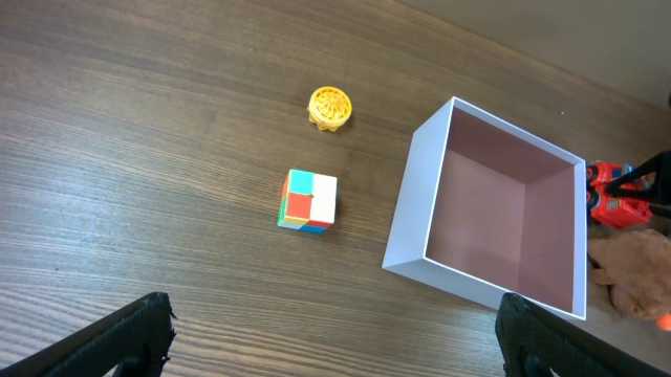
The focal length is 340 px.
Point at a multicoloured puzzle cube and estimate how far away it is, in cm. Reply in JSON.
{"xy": [308, 192], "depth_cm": 33.8}
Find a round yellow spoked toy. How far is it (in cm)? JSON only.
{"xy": [329, 108], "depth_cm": 40.7}
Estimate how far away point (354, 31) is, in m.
0.487
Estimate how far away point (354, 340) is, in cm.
35.6
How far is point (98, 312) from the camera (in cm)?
30.0
